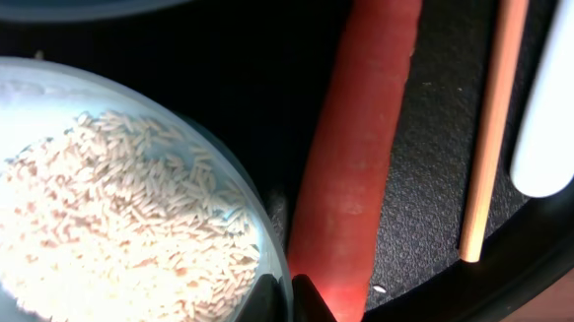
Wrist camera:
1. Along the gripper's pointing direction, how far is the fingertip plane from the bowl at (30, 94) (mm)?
About 20 millimeters
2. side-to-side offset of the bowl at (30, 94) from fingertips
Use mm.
71 millimeters left
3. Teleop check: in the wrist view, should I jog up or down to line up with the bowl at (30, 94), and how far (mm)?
54 millimeters up
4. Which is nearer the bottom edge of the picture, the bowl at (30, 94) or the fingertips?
The fingertips
